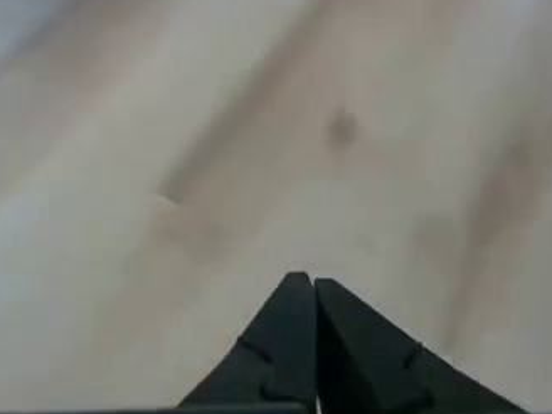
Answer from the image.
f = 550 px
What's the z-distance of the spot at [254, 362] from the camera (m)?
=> 0.069 metres
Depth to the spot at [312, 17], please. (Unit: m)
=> 0.251 metres
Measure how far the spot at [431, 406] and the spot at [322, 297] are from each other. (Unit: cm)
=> 3.6 centimetres
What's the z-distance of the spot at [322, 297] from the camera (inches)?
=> 3.7 inches
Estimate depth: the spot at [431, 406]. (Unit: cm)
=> 5.9 centimetres
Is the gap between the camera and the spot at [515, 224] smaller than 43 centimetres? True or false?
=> true
